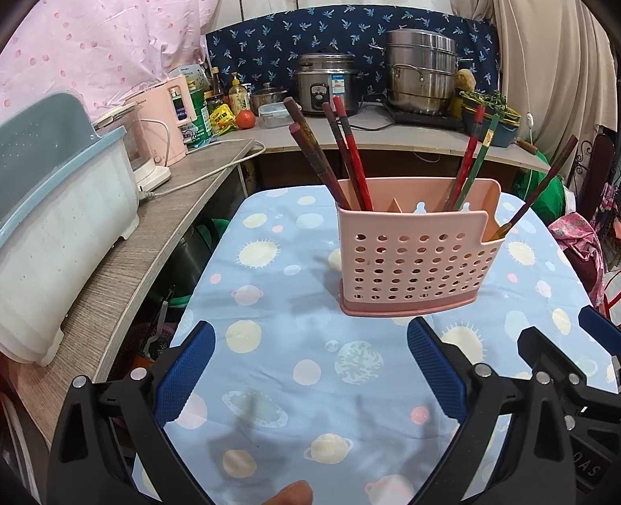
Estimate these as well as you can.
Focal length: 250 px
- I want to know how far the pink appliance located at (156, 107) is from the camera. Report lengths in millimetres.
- around 470 millimetres
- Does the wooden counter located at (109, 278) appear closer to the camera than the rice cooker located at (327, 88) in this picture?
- yes
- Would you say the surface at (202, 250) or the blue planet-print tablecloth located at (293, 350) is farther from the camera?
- the surface at (202, 250)
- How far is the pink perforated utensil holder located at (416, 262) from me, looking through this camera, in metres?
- around 0.219 metres
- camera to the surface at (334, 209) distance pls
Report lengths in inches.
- around 17.7 inches
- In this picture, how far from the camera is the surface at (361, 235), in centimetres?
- around 21.0 centimetres
